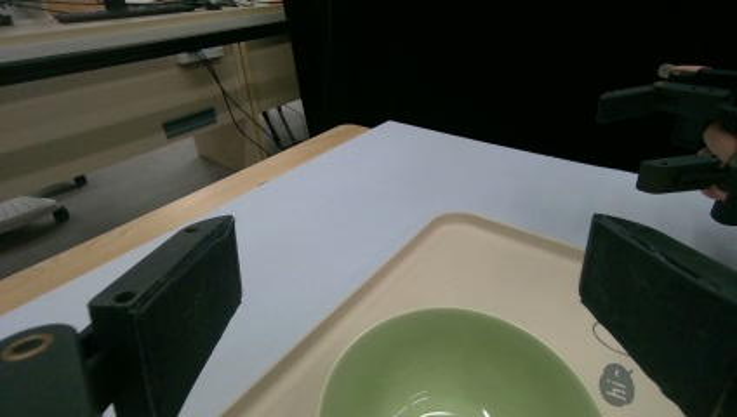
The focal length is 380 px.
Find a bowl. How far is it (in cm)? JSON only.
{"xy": [444, 362], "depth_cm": 21.7}
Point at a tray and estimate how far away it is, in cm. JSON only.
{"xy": [475, 264], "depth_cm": 33.4}
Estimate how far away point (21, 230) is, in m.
1.442
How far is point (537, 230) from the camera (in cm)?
37.4
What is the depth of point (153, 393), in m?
0.061
